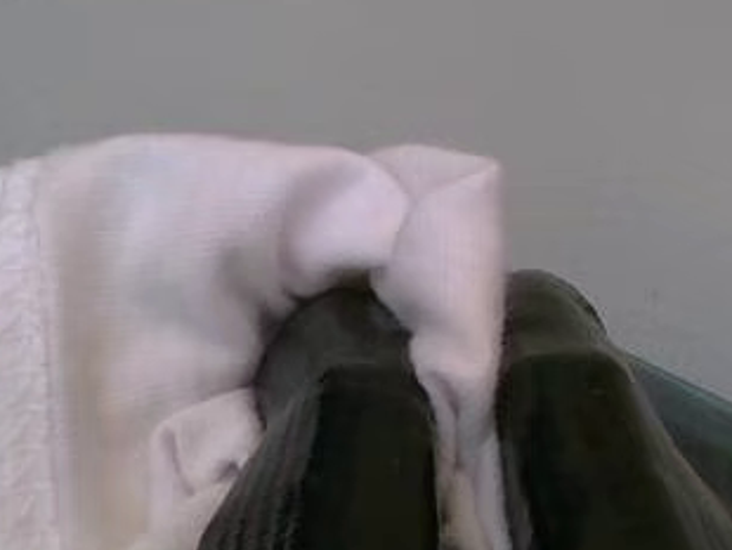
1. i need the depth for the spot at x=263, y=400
9.6 centimetres
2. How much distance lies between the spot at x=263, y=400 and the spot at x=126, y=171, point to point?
2.8 centimetres
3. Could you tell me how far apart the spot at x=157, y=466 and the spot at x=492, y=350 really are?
3.7 centimetres
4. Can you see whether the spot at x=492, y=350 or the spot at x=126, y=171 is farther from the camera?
the spot at x=126, y=171
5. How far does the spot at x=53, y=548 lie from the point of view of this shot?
8.9 centimetres
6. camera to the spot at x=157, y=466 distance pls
9.4 centimetres
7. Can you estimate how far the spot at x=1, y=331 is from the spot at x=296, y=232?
3.0 centimetres
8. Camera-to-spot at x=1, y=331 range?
9.3 centimetres
